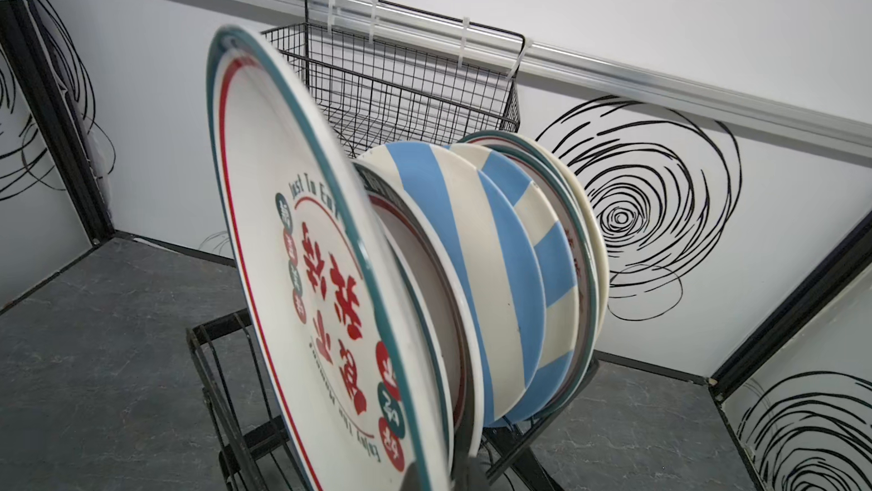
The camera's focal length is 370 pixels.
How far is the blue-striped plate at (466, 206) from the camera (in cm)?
22.0
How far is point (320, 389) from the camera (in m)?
0.192
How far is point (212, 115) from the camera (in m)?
0.155
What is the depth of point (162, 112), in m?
0.593
